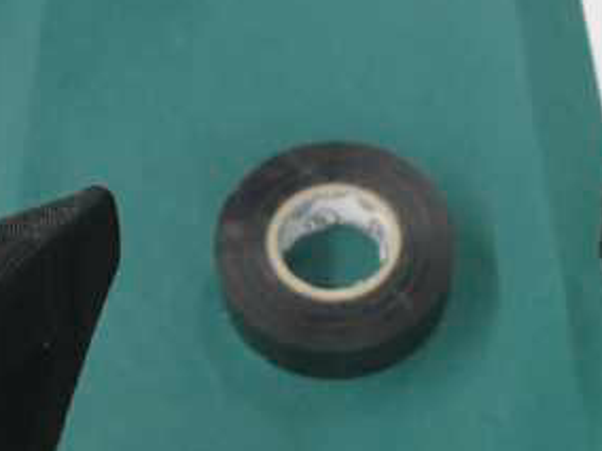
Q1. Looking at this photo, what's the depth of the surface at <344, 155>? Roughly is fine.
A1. 0.40m.

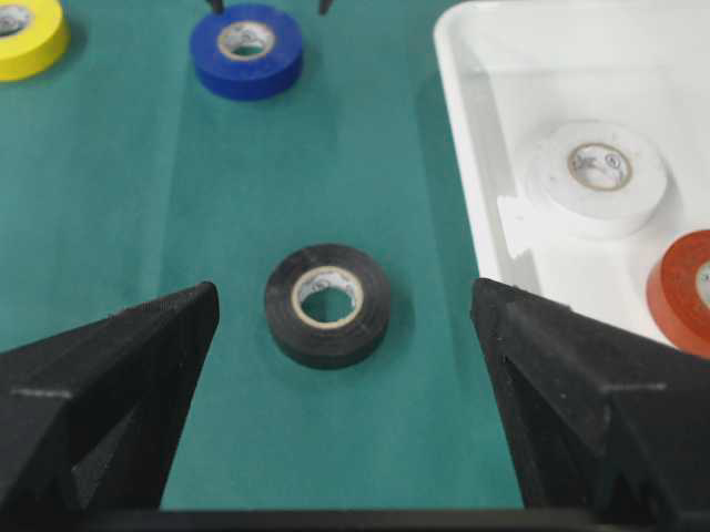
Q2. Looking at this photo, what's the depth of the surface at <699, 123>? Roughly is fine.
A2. 0.47m.

